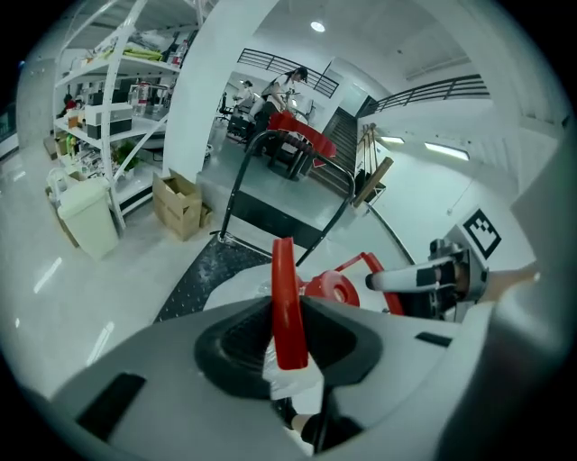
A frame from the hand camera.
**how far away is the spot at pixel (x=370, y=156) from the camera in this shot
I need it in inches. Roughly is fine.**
It's roughly 114 inches from the lens.

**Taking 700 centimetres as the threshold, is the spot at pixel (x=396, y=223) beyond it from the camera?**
No

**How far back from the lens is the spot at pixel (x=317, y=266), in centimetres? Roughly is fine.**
Approximately 128 centimetres.

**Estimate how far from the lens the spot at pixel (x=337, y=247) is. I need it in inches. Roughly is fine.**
Around 48 inches.

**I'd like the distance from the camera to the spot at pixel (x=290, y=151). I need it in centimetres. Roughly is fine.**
It's roughly 244 centimetres from the lens.

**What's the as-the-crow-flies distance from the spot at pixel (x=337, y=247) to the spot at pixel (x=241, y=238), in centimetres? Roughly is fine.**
It's about 87 centimetres.

